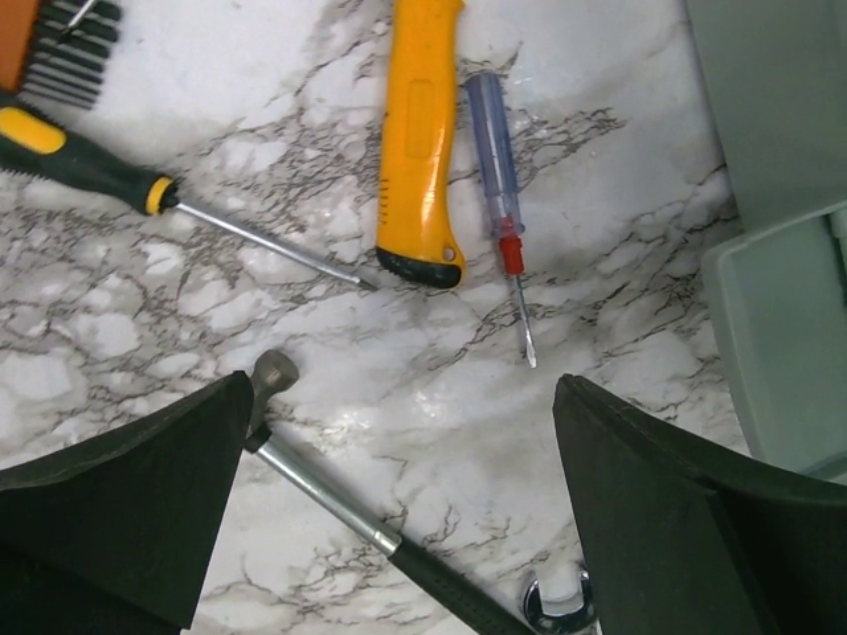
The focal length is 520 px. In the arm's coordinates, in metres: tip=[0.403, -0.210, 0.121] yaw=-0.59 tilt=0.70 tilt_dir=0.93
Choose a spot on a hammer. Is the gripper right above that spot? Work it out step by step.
Hammer: pixel (274, 376)
Where the gripper would land: (405, 325)
Offset right in the picture ~ -0.060 m
Offset up in the picture ~ -0.021 m
Picture right, in the arm's axes = (cos(yaw), sin(yaw)) = (cos(-0.59), sin(-0.59)) = (0.831, -0.556)
Picture up, in the arm's axes = (-sin(yaw), cos(yaw)) = (0.556, 0.831)
Move = offset right * picture right + offset up * picture up = -0.060 * (0.831, -0.556) + (-0.021) * (0.556, 0.831) = (-0.062, 0.016) m
New position = tip + move = (0.403, -0.210) + (-0.062, 0.016) = (0.341, -0.194) m
Distance to move = sqrt((-0.062)**2 + 0.016**2) = 0.064 m
Lined up (within 0.02 m)? 0.064 >= 0.02, so no
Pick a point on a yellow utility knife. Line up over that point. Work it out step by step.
Yellow utility knife: pixel (418, 250)
Where the gripper would land: (405, 325)
Offset right in the picture ~ 0.006 m
Offset up in the picture ~ 0.036 m
Picture right, in the arm's axes = (cos(yaw), sin(yaw)) = (cos(-0.59), sin(-0.59)) = (0.831, -0.556)
Picture up, in the arm's axes = (-sin(yaw), cos(yaw)) = (0.556, 0.831)
Move = offset right * picture right + offset up * picture up = 0.006 * (0.831, -0.556) + 0.036 * (0.556, 0.831) = (0.025, 0.027) m
New position = tip + move = (0.403, -0.210) + (0.025, 0.027) = (0.428, -0.183) m
Distance to move = sqrt(0.025**2 + 0.027**2) = 0.037 m
Lined up to begin with (within 0.02 m)? 0.037 >= 0.02, so no
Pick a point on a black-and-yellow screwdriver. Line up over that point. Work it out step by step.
Black-and-yellow screwdriver: pixel (36, 148)
Where the gripper would land: (405, 325)
Offset right in the picture ~ -0.145 m
Offset up in the picture ~ 0.077 m
Picture right, in the arm's axes = (cos(yaw), sin(yaw)) = (cos(-0.59), sin(-0.59)) = (0.831, -0.556)
Picture up, in the arm's axes = (-sin(yaw), cos(yaw)) = (0.556, 0.831)
Move = offset right * picture right + offset up * picture up = -0.145 * (0.831, -0.556) + 0.077 * (0.556, 0.831) = (-0.078, 0.145) m
New position = tip + move = (0.403, -0.210) + (-0.078, 0.145) = (0.325, -0.065) m
Distance to move = sqrt((-0.078)**2 + 0.145**2) = 0.165 m
Lined up to begin with (within 0.02 m)? 0.165 >= 0.02, so no
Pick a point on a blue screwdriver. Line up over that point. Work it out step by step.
Blue screwdriver: pixel (492, 138)
Where the gripper would land: (405, 325)
Offset right in the picture ~ 0.038 m
Offset up in the picture ~ 0.083 m
Picture right, in the arm's axes = (cos(yaw), sin(yaw)) = (cos(-0.59), sin(-0.59)) = (0.831, -0.556)
Picture up, in the arm's axes = (-sin(yaw), cos(yaw)) = (0.556, 0.831)
Move = offset right * picture right + offset up * picture up = 0.038 * (0.831, -0.556) + 0.083 * (0.556, 0.831) = (0.078, 0.048) m
New position = tip + move = (0.403, -0.210) + (0.078, 0.048) = (0.481, -0.162) m
Distance to move = sqrt(0.078**2 + 0.048**2) = 0.092 m
Lined up to begin with (within 0.02 m)? 0.092 >= 0.02, so no
